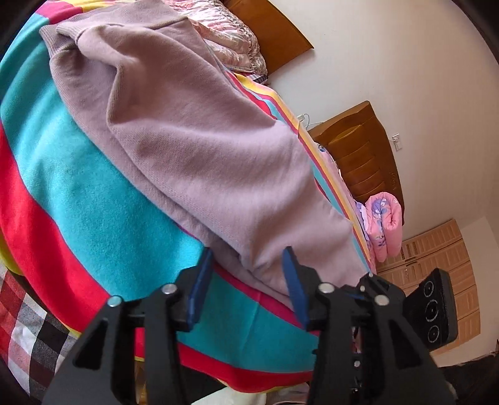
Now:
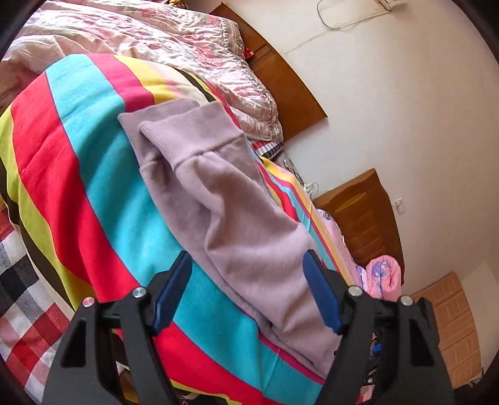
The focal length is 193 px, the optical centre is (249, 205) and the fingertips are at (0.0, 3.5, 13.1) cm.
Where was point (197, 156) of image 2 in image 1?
[107, 25]
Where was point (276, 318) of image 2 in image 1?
[238, 240]
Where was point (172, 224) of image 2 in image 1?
[72, 104]
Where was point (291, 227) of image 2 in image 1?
[265, 121]
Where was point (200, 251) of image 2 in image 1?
[103, 131]
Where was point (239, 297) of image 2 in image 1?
[166, 200]
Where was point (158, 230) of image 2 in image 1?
[59, 119]
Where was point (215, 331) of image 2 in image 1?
[127, 257]
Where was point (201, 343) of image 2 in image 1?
[102, 278]
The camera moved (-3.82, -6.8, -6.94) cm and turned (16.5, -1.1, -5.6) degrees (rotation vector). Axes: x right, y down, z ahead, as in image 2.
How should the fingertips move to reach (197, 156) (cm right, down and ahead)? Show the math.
Match in image 1: (107, 25)
Lens distortion: too large to triangulate
Depth by eye ≈ 16.2 cm
Right of the camera ≈ -4.6 cm
Down from the camera ≈ -4.3 cm
Offset = (right, down, depth) - fingertips = (-4.6, -4.3, 16.2) - (0.0, 3.5, 13.1) = (-4.6, -7.8, 3.1) cm
Between the fingers? no
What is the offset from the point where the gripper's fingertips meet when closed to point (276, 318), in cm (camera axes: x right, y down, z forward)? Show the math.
Match in image 1: (238, 240)
Lens distortion: too large to triangulate
Depth by eye ≈ 18.5 cm
Right of the camera ≈ 3.1 cm
Down from the camera ≈ 12.6 cm
Offset = (right, down, depth) - fingertips = (3.1, 12.6, 18.5) - (0.0, 3.5, 13.1) = (3.1, 9.1, 5.4) cm
Between the fingers? no
